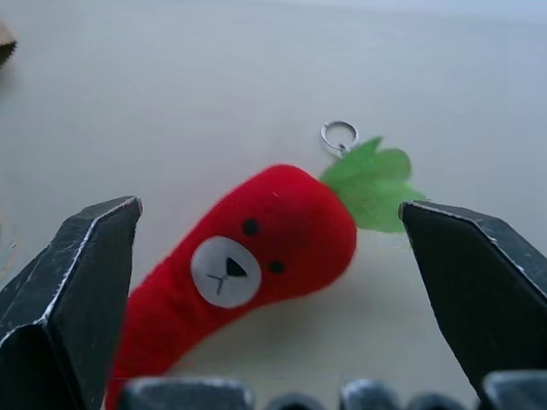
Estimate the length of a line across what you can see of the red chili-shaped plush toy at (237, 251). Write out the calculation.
Physical size ~ 3.8 cm
Edges: (212, 208), (268, 302)
Apparent size = sqrt((268 - 212)**2 + (302 - 208)**2) = 109 px
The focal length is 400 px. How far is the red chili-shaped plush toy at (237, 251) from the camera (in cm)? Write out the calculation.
Depth = focal length * physical size / apparent size = 400 * 3.8 / 109 = 13.9 cm
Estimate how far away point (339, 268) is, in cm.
13.6
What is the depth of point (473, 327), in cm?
7.5
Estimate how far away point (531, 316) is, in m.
0.062
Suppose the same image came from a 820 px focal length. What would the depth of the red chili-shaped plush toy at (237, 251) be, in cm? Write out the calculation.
Depth = focal length * physical size / apparent size = 820 * 3.8 / 109 = 28.6 cm
